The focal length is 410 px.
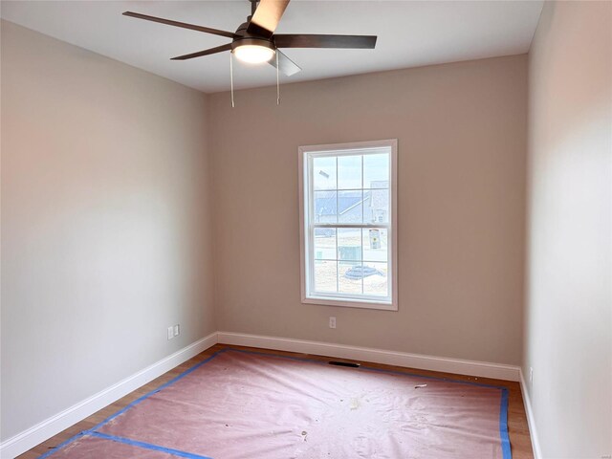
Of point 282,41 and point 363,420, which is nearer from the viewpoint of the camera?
point 282,41

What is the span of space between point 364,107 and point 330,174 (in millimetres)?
678

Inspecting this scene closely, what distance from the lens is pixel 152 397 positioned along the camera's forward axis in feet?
10.5

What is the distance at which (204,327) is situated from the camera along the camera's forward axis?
4219 millimetres

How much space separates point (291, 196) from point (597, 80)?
2.90 meters

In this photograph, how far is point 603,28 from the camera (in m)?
1.18

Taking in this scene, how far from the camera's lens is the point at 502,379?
336 centimetres

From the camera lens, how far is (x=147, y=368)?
350 cm

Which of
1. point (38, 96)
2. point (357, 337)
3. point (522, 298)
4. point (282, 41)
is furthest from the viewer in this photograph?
point (357, 337)

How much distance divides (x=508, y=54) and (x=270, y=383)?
3198 mm

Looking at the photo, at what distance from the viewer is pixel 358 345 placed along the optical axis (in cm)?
385

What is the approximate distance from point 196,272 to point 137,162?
125cm

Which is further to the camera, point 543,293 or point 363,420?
point 363,420

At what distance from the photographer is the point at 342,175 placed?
12.6 ft

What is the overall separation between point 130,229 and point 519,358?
10.8ft

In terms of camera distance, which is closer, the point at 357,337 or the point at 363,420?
the point at 363,420

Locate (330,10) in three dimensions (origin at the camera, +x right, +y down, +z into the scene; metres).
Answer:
(0.14, -1.27, 2.39)

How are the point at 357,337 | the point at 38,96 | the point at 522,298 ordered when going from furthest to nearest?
the point at 357,337 > the point at 522,298 > the point at 38,96

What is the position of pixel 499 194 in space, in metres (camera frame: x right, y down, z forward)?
(1.53, -0.28, 3.27)

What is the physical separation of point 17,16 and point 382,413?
11.1 ft

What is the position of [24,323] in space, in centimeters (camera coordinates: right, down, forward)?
(-173, 58, 253)

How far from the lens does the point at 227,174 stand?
13.8ft

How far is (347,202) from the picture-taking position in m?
3.86
